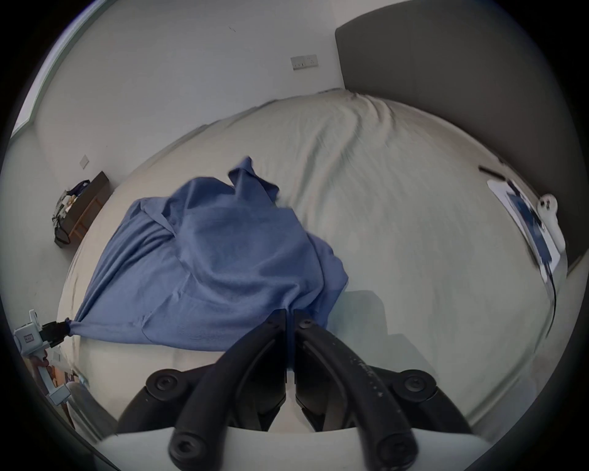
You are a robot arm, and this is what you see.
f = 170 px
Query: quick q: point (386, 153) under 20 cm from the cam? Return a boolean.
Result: False
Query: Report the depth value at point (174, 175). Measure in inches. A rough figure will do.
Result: 18
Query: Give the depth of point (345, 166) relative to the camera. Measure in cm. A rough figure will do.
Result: 26
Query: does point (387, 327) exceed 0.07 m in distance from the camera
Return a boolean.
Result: True
